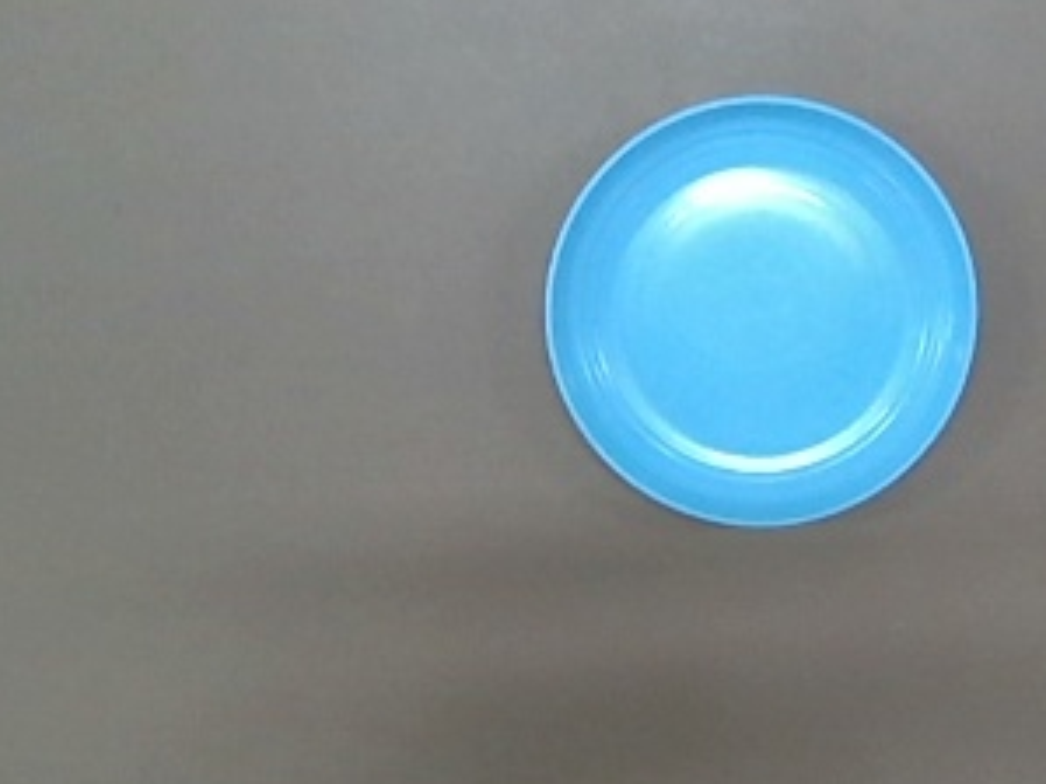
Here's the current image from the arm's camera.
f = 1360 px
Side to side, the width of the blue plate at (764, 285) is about 0.20 m.
